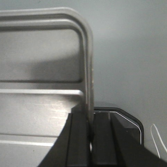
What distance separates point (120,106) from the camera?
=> 128.1 cm
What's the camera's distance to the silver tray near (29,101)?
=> 14.3 cm
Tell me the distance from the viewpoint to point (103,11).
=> 121.9 cm
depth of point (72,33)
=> 12.7 cm
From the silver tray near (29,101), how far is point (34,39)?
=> 5.0 cm
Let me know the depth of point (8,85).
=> 14.5 cm
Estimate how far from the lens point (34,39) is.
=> 13.4 cm
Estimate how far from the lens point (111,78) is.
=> 94.4 cm
